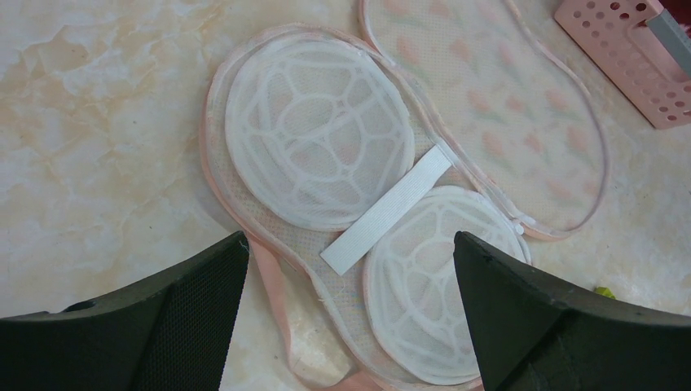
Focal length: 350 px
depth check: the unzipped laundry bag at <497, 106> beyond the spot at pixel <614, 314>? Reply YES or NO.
YES

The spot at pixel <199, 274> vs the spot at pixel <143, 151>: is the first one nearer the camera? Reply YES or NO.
YES

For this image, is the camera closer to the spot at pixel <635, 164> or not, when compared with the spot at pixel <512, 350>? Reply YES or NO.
NO

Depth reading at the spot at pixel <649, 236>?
Roughly 38.7 centimeters from the viewpoint.

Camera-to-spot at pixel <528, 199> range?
Maybe 34.3 centimeters.

